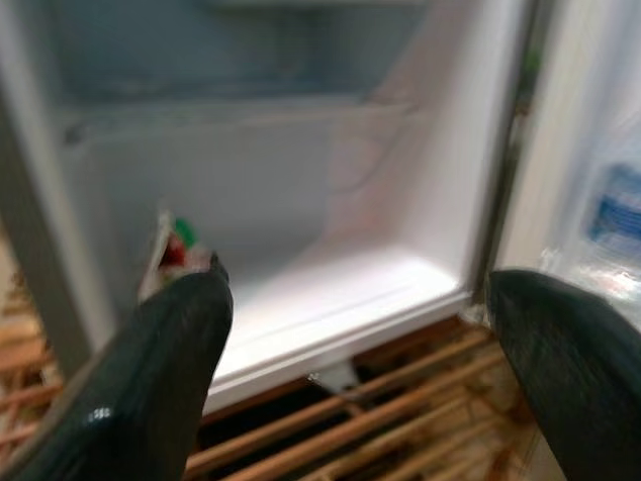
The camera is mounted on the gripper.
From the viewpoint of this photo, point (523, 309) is 8.2cm away.
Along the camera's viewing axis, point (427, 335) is 44.8cm out.
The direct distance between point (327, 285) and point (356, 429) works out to 16.4cm.
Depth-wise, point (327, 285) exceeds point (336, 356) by 7.3cm.
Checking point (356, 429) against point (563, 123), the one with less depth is point (563, 123).
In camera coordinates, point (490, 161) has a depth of 38.3cm.
